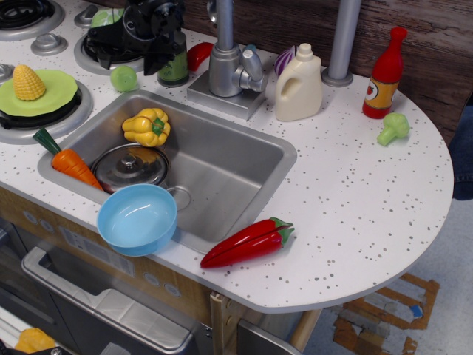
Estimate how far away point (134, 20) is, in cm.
45.7
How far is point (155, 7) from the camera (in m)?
0.395
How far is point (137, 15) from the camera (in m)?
0.444
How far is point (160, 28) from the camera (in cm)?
44.2
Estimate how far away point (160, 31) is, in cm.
45.0
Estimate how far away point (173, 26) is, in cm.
45.3
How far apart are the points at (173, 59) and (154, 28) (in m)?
0.114
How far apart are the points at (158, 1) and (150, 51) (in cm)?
13.1
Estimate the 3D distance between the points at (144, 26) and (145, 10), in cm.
5.1
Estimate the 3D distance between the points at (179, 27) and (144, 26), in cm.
3.9
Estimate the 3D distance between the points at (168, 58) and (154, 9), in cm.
14.8
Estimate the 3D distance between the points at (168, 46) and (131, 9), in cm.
7.9
